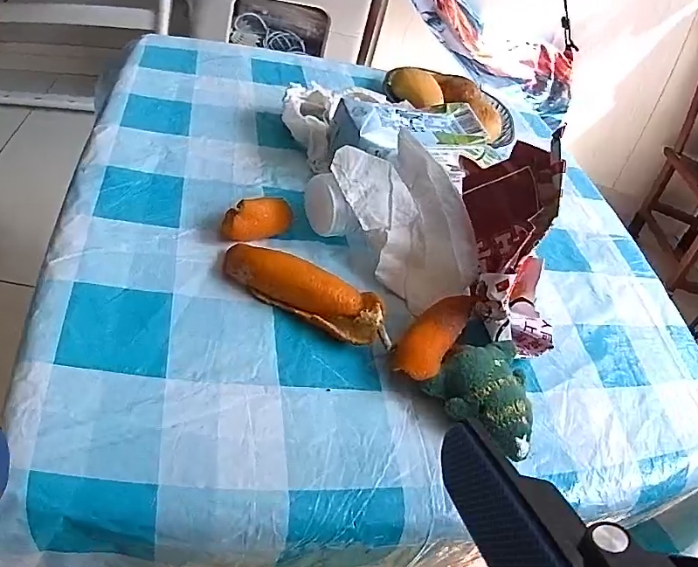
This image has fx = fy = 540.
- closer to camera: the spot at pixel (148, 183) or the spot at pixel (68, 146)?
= spot at pixel (148, 183)
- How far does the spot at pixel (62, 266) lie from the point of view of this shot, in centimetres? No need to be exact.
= 27
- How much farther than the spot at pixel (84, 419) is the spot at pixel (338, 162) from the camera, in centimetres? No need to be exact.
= 11
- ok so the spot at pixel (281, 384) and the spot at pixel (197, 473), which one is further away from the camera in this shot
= spot at pixel (281, 384)
